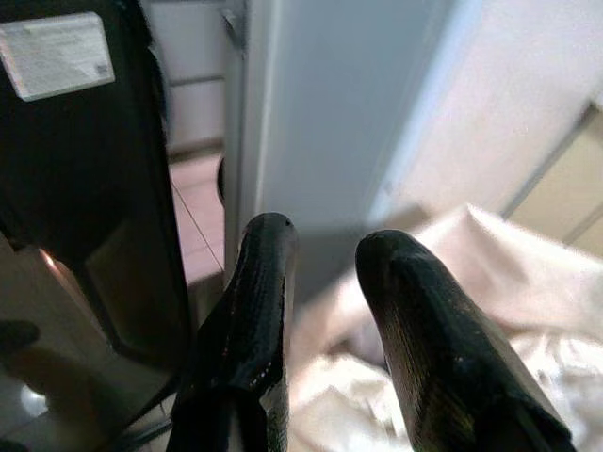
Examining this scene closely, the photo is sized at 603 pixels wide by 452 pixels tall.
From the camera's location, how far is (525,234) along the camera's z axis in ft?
0.78

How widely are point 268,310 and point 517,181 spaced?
1.207 ft

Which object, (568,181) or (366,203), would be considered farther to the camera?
(568,181)

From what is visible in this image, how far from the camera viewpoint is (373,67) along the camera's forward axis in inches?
8.54

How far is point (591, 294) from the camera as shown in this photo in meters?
0.25

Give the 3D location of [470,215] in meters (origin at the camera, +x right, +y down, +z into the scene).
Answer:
(0.103, -0.003, 0.227)

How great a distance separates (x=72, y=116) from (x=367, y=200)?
0.24 metres

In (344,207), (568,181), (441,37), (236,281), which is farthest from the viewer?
(568,181)

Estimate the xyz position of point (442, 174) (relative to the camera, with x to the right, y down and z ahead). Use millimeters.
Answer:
(101, -32, 266)

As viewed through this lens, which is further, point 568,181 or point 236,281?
point 568,181

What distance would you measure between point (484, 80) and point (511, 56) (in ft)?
0.06

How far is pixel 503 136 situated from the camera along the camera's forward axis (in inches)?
10.88

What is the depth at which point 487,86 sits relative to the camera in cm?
21.7

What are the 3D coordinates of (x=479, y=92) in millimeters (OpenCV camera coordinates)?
(104, -74, 217)

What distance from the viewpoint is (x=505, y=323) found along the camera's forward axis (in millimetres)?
272

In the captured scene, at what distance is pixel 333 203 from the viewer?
295 millimetres

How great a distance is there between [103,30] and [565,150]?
415 mm

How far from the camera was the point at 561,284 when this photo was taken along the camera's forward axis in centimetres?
25.0

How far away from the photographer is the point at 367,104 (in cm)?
22.9

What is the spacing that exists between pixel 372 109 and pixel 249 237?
167 millimetres

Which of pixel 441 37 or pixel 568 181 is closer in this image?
pixel 441 37

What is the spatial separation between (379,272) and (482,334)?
1.11 inches

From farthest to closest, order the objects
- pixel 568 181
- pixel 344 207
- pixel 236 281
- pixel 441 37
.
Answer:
pixel 568 181
pixel 344 207
pixel 441 37
pixel 236 281
